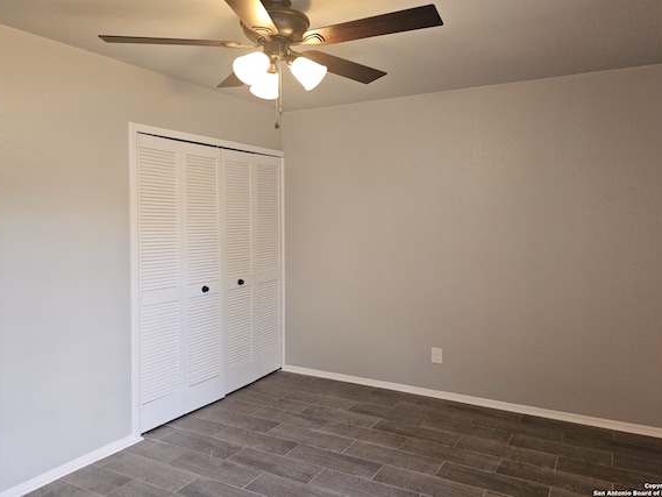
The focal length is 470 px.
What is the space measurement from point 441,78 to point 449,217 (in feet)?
3.40

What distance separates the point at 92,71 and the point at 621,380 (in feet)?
12.9

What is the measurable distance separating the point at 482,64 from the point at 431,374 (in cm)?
235

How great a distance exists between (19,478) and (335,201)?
2.92 meters

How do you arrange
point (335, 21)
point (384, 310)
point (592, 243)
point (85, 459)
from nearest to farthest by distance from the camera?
1. point (335, 21)
2. point (85, 459)
3. point (592, 243)
4. point (384, 310)

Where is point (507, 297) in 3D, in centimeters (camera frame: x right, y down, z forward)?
(132, 36, 356)

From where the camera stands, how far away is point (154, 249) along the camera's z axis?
10.4 feet

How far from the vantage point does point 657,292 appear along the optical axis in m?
3.15

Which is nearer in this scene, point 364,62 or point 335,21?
point 335,21

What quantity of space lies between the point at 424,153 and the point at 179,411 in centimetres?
270

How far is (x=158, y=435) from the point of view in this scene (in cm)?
314

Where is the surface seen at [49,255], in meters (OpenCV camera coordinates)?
(-1.55, 0.04, 2.57)

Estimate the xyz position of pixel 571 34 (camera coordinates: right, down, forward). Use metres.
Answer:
(1.28, -1.14, 2.55)

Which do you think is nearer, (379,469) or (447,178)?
(379,469)

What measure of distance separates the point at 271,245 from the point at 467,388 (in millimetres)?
2063

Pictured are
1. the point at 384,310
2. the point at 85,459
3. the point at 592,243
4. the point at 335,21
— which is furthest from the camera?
the point at 384,310

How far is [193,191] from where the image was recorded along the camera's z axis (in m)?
3.46

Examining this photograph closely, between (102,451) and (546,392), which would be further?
(546,392)

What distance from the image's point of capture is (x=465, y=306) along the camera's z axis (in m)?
3.71

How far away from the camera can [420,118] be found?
3.80 metres

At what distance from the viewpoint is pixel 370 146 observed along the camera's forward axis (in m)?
4.02

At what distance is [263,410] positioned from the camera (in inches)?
141

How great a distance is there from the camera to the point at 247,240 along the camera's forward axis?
4.04 m
